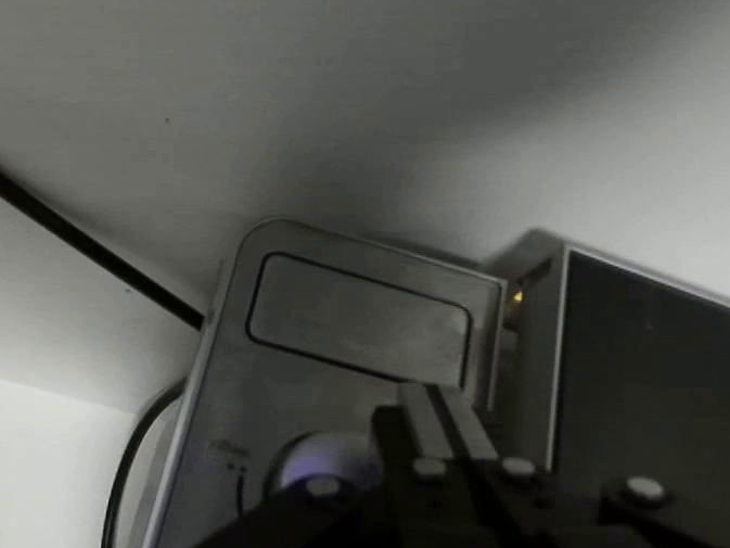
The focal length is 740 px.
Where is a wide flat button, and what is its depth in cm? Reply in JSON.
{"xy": [360, 317], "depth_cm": 20.2}
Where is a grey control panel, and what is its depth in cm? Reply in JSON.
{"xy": [295, 389], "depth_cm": 19.0}
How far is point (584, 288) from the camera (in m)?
0.196
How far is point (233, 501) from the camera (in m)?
0.177
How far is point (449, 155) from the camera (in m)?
0.192
